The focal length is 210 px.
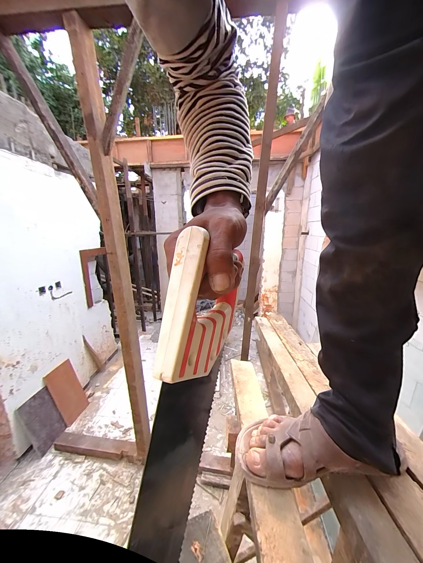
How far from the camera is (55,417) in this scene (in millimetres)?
1907

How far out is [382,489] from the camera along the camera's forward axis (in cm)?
30.2

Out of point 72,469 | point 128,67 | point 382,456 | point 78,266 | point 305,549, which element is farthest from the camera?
point 78,266

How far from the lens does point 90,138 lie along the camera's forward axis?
3.602 feet

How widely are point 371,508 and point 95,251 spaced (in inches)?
113.96

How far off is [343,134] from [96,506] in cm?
228.5

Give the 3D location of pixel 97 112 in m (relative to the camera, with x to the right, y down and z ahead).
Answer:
(-0.587, -0.870, 1.079)

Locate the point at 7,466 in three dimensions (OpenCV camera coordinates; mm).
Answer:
(-1589, 1443, 1636)

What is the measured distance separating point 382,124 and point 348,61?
0.122m

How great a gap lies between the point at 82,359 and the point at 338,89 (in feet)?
9.354

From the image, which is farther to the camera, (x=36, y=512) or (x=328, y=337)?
(x=36, y=512)

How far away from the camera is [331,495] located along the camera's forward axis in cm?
32.2

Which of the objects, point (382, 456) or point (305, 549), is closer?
point (305, 549)

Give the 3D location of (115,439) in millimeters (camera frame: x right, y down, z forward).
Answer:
(-833, 1377, 1833)

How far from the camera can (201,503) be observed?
1.461 m

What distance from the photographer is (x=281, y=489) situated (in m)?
0.302

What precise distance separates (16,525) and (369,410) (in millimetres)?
2269

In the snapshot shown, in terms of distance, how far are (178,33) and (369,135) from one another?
9.88 inches

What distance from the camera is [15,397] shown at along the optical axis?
1.640 meters

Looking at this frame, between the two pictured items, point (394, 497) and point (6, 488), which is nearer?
point (394, 497)

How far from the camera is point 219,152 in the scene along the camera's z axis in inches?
10.12

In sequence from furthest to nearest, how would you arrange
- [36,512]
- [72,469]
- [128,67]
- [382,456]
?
[72,469]
[36,512]
[128,67]
[382,456]

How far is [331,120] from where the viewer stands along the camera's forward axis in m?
0.317
